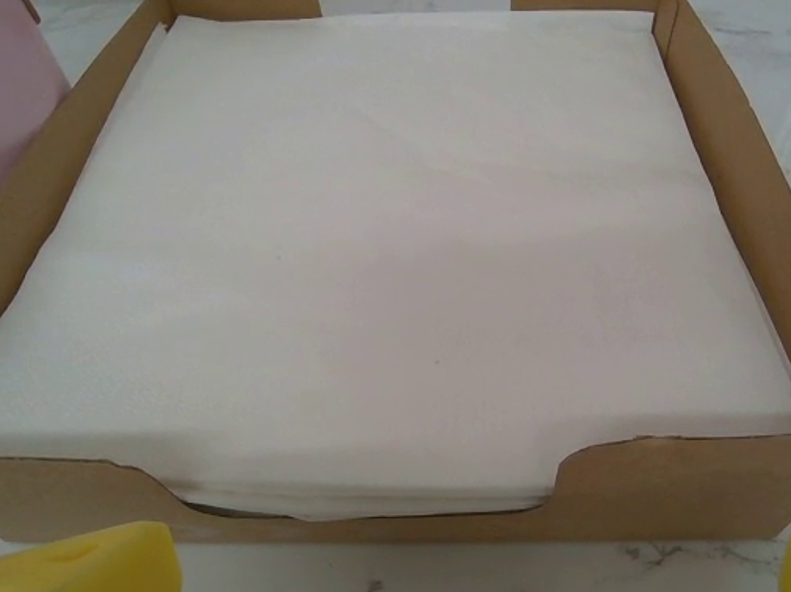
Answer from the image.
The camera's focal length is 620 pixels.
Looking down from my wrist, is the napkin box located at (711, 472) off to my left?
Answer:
no
